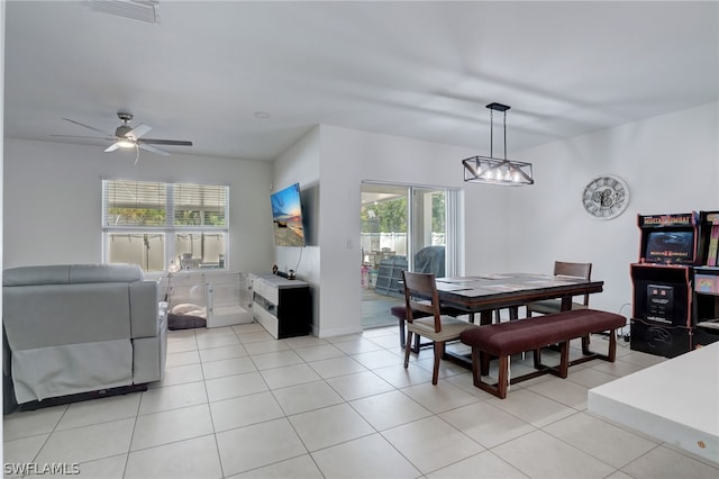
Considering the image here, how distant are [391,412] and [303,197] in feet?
10.6

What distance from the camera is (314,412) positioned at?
2.62 metres

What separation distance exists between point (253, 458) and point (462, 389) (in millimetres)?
1726

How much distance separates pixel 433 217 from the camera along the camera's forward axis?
18.5ft

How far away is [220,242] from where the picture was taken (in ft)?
20.7

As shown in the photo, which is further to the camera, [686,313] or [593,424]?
[686,313]

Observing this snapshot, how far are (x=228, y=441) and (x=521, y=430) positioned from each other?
1893mm

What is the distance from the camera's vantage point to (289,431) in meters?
2.36

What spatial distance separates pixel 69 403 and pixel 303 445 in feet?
6.49

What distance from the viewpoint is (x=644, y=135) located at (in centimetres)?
431

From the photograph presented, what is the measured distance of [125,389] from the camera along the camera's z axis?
2.91 meters

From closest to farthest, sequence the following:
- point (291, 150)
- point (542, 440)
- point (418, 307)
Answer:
point (542, 440)
point (418, 307)
point (291, 150)

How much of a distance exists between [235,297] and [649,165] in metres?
5.80

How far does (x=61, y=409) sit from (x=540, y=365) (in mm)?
4039

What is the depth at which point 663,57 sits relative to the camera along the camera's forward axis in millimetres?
2873

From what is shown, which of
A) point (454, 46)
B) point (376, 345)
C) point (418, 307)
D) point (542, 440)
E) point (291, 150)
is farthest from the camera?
point (291, 150)

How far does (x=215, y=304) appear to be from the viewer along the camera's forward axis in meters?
5.21

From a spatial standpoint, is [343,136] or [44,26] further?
[343,136]

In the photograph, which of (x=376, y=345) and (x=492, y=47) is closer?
(x=492, y=47)

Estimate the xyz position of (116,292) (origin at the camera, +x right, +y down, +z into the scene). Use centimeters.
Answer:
(-188, 41, 277)

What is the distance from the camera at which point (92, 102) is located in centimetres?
371

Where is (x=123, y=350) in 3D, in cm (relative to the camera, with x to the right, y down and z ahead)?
(-187, 87, 283)

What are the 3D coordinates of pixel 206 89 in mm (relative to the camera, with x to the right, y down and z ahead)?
(-1458, -1426, 3404)
